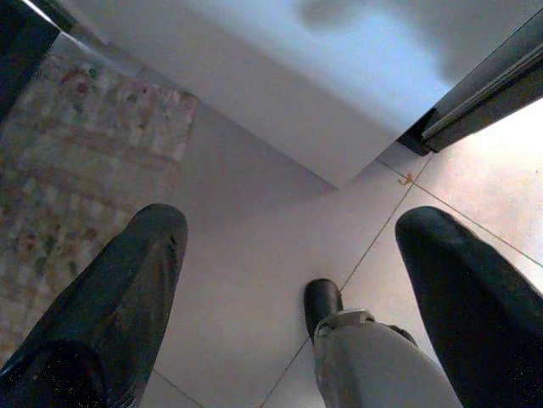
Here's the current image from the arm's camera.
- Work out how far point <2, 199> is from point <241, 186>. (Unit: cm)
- About 46.7 cm.
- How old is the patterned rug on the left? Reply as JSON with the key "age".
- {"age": "can't tell from the photo"}
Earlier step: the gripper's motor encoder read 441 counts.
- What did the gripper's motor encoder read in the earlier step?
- 441 counts
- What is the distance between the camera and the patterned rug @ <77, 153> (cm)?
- About 66.6 cm.
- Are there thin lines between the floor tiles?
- Yes, there are.
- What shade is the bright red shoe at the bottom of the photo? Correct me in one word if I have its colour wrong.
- Black
